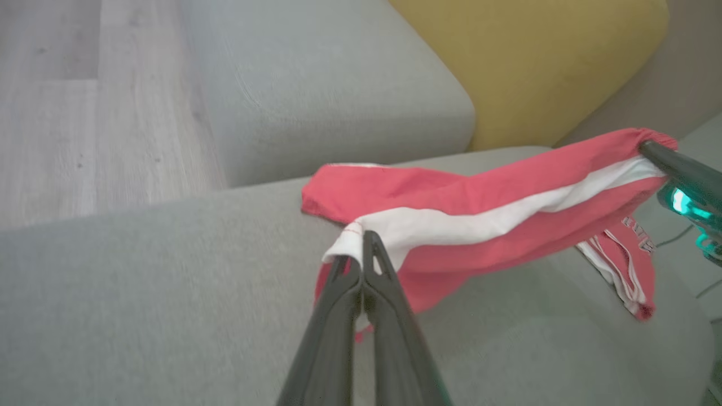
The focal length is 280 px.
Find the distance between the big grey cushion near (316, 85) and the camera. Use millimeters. Its depth is about 468 millimeters.
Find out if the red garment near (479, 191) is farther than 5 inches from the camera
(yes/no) Yes.
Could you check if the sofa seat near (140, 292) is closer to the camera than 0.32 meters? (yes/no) Yes.
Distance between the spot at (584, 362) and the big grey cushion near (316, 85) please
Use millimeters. It comes to 536 millimeters.
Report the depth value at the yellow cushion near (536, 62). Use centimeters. Somewhere near 58.5 centimeters.
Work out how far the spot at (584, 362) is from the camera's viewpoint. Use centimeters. It's 29.8 centimeters away.
